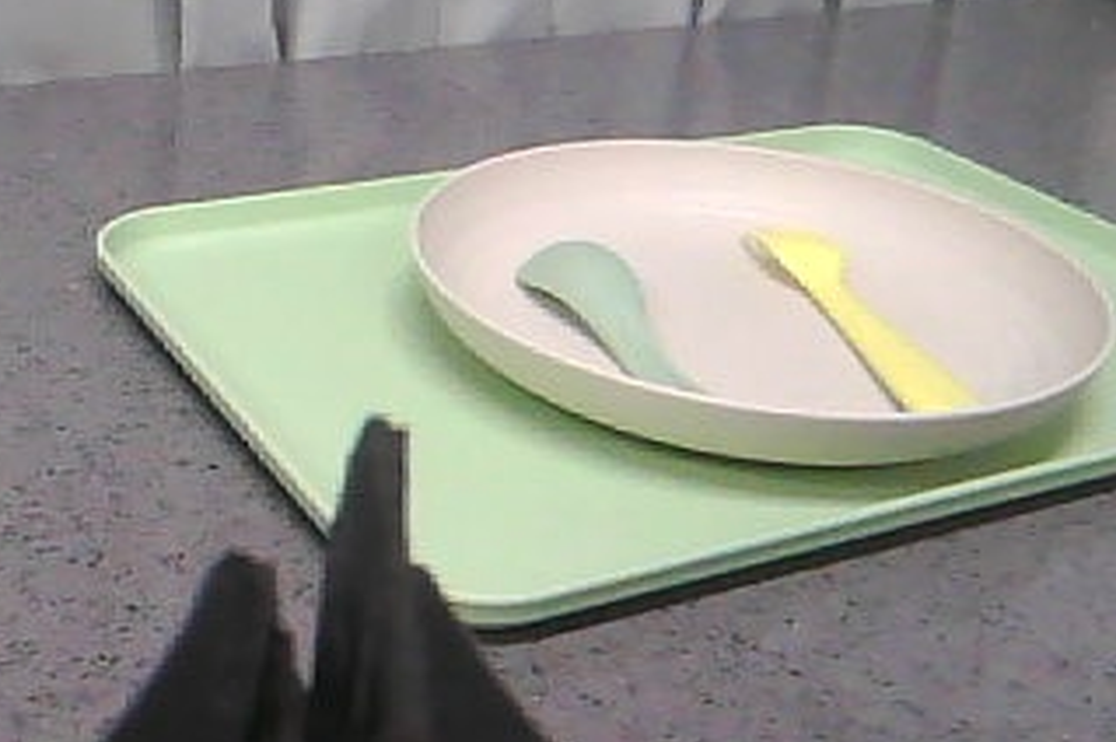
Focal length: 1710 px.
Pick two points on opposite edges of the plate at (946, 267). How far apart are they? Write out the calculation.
Real size ≈ 21.1 cm
Opposite edges: (413, 246), (1103, 361)
Size in the image = √((1103 − 413)² + (361 − 246)²) = 700 px
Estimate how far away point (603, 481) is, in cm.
48.3
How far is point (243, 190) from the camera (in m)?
0.687
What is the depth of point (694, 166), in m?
0.662
